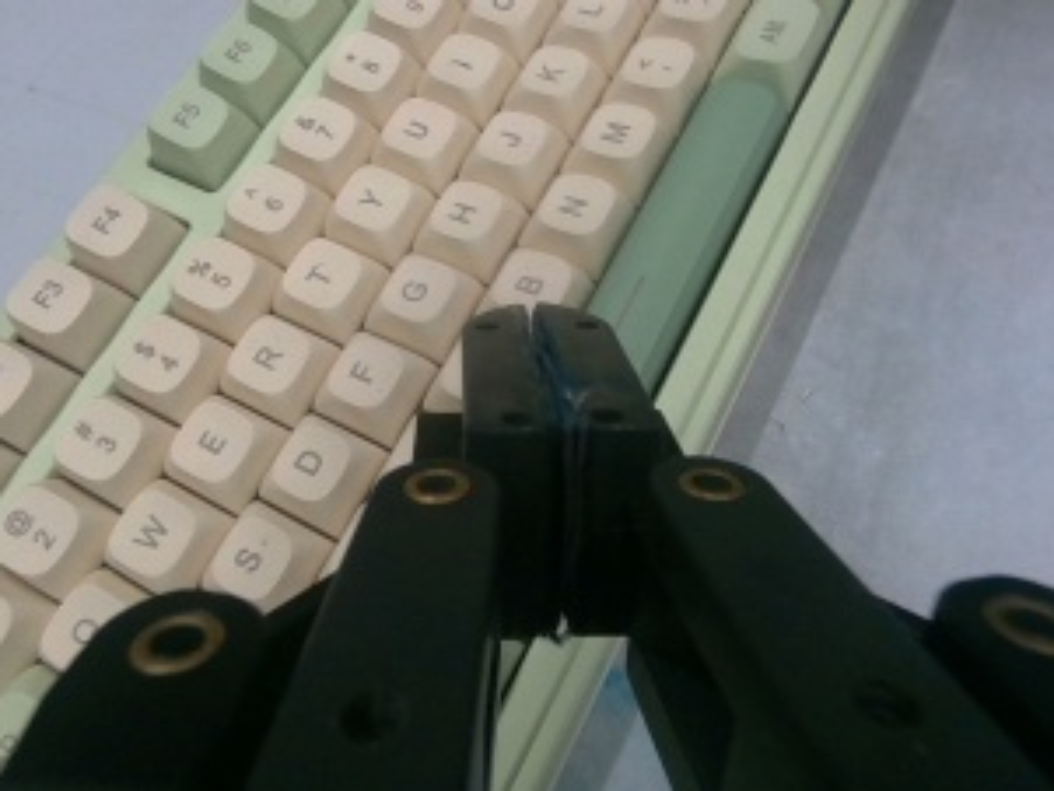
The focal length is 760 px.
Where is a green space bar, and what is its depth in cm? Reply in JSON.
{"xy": [653, 288], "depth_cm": 13.6}
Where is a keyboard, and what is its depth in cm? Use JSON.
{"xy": [404, 166], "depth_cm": 15.6}
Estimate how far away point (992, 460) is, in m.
0.143
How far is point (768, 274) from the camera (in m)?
0.144
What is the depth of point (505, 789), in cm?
11.7
